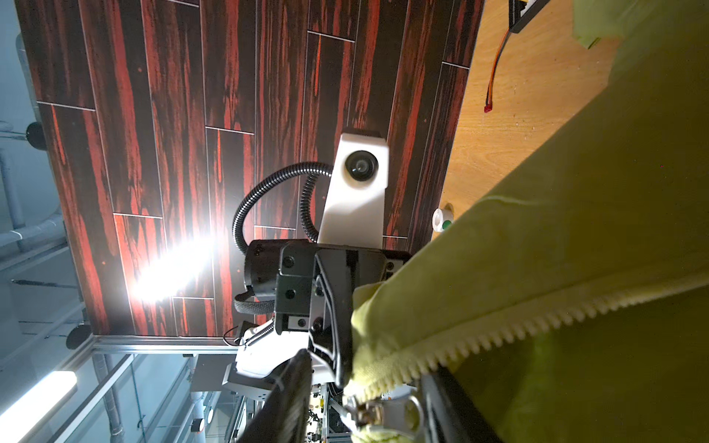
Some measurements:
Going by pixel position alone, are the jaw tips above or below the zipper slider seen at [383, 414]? above
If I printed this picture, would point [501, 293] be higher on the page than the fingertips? yes
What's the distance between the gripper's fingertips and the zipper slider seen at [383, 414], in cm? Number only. 2.0
